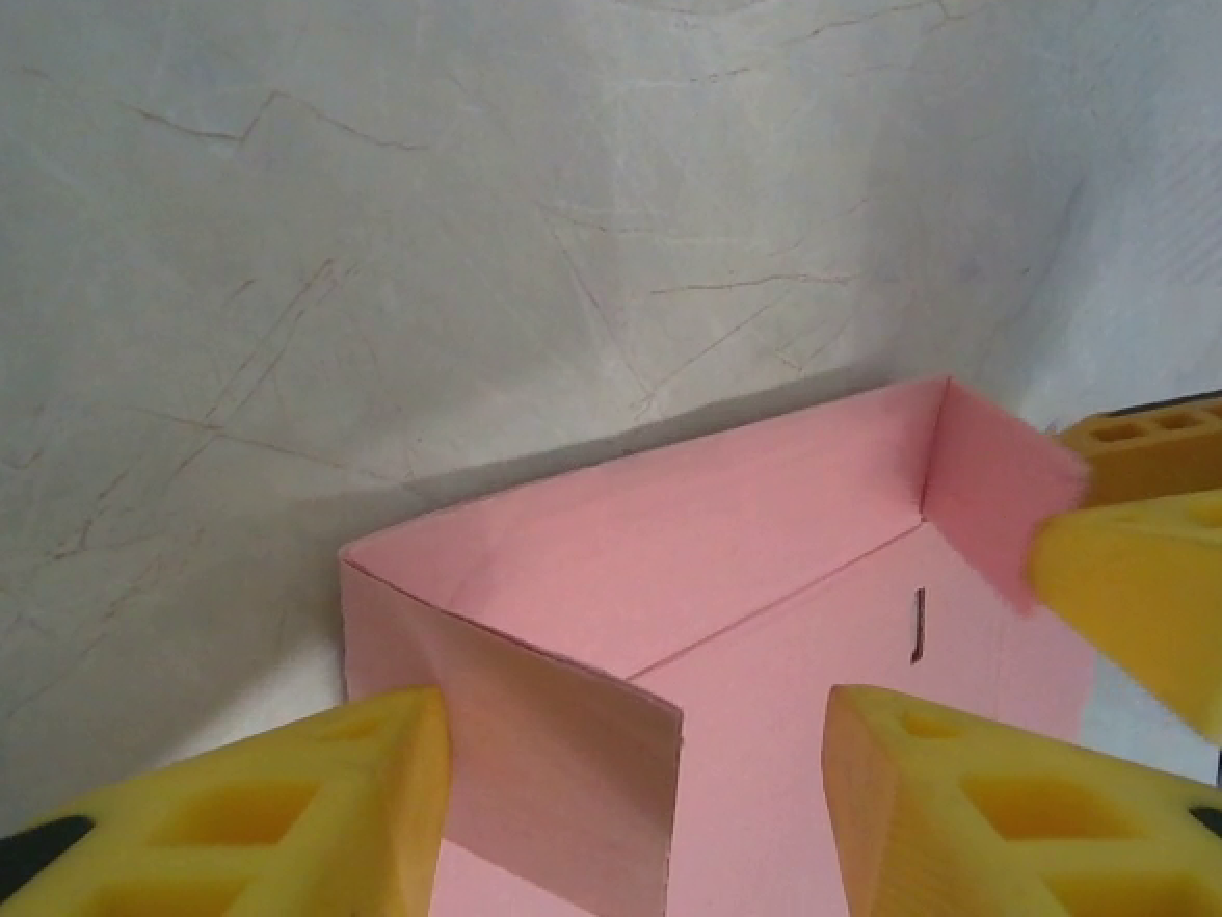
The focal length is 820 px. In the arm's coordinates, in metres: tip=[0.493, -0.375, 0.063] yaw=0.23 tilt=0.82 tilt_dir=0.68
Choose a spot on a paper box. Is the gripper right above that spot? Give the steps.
Paper box: at (614, 620)
Where the gripper would land: (488, 654)
Offset right in the image ≈ 0.025 m
Offset up in the image ≈ -0.003 m
Image right, in the arm's axes = (cos(yaw), sin(yaw)) = (cos(0.23), sin(0.23)) = (0.974, 0.228)
Image up, in the arm's axes = (-sin(yaw), cos(yaw)) = (-0.228, 0.974)
Move = offset right × image right + offset up × image up = 0.025 × (0.974, 0.228) + (-0.003) × (-0.228, 0.974) = (0.025, 0.003) m
Target = tip + move = (0.493, -0.375) + (0.025, 0.003) = (0.518, -0.372) m
Length of the move = √(0.025² + 0.003²) = 0.025 m
Lined up (within 0.02 m)? 0.025 ≥ 0.02, so no
